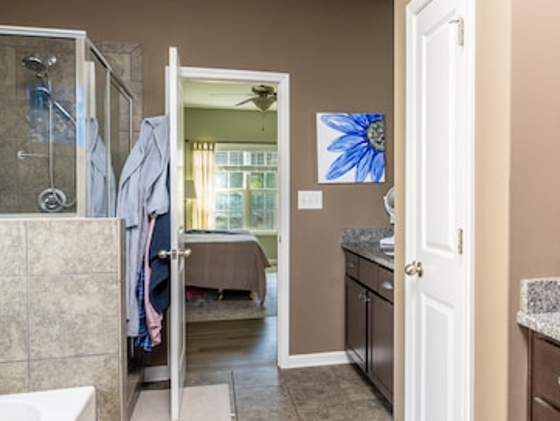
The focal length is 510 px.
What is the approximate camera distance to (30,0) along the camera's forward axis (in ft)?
11.7

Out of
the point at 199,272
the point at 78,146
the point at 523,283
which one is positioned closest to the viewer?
the point at 523,283

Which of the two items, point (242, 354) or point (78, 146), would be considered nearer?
point (78, 146)

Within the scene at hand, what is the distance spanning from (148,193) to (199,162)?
18.3ft

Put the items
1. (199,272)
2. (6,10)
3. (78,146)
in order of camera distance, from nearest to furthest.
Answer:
(78,146) < (6,10) < (199,272)

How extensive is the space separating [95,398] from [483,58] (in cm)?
204

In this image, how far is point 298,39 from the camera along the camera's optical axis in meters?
3.71

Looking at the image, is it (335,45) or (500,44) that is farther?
(335,45)

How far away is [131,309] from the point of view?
9.88 feet

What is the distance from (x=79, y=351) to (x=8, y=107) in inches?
53.5

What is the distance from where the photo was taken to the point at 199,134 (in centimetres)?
859

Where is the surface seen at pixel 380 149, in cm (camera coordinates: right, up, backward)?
(76, 45, -375)

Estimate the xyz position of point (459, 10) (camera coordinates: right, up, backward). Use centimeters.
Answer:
(63, 70, -172)

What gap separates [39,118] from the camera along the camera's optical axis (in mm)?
2793

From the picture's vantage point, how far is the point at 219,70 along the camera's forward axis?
3644mm

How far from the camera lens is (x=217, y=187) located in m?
8.81

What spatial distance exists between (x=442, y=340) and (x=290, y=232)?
1.90m

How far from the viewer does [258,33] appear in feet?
12.1

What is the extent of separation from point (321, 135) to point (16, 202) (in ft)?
6.54

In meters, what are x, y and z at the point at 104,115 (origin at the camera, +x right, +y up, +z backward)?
(-0.97, 0.53, -3.05)

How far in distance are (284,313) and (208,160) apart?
5.33 metres

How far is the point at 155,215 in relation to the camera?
10.2 ft

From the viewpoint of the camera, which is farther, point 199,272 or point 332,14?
point 199,272
